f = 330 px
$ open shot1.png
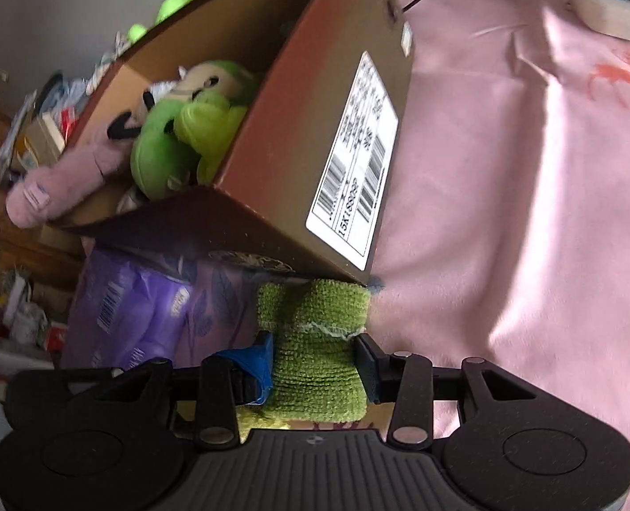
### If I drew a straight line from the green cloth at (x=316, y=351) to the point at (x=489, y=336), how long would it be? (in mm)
About 77 mm.

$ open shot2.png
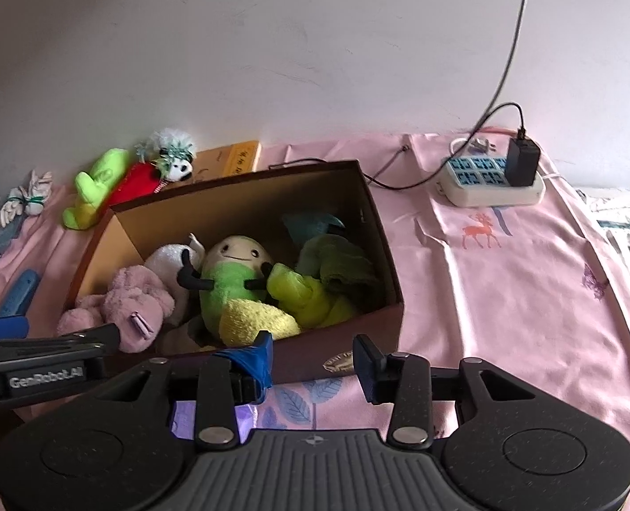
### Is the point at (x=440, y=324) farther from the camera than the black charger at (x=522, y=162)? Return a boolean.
false

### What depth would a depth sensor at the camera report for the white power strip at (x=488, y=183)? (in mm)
The camera is 425 mm from the white power strip at (x=488, y=183).

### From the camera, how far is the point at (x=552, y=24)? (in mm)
Its depth is about 390 mm.

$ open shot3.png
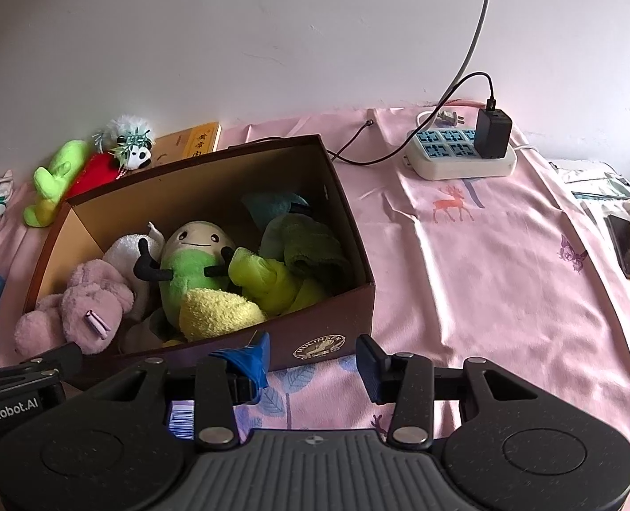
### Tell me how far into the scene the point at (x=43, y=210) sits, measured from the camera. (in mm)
Close to 439 mm.

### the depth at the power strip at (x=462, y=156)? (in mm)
Looks like 418 mm.

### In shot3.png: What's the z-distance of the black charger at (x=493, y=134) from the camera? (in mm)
That's 377 mm.

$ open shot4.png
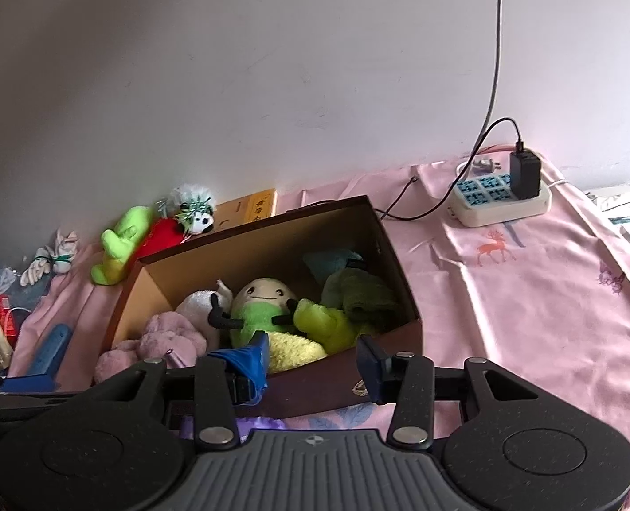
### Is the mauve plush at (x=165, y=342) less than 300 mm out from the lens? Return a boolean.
true

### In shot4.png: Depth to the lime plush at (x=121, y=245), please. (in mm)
About 554 mm.

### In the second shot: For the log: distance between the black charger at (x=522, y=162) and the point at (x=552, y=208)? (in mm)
That's roughly 111 mm.

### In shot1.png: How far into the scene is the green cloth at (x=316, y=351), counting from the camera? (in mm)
About 131 mm from the camera.

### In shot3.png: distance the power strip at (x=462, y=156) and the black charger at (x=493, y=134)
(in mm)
They're about 58 mm apart.

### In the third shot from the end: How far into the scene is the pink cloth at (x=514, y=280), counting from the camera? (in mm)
The camera is 349 mm from the pink cloth at (x=514, y=280).

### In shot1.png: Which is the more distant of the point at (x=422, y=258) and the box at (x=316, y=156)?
Farther: the point at (x=422, y=258)

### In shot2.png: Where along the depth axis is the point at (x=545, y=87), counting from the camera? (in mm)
495 mm.

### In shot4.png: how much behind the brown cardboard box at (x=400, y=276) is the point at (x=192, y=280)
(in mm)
About 154 mm further away.

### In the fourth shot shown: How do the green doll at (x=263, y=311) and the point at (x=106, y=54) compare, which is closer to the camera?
I'd say the green doll at (x=263, y=311).

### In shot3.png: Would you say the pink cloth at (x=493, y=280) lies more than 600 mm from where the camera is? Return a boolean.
false

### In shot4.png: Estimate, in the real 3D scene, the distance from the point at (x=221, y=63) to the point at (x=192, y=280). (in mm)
Around 381 mm.

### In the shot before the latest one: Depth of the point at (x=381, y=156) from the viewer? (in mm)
The camera is 476 mm from the point at (x=381, y=156).

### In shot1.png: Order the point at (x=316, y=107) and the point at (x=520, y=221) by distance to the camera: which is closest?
The point at (x=316, y=107) is closest.

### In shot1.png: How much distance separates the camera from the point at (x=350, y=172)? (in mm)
Its depth is about 140 mm.

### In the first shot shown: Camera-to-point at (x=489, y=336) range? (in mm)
130 mm or so.

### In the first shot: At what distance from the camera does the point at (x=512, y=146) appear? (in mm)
Depth: 155 mm.

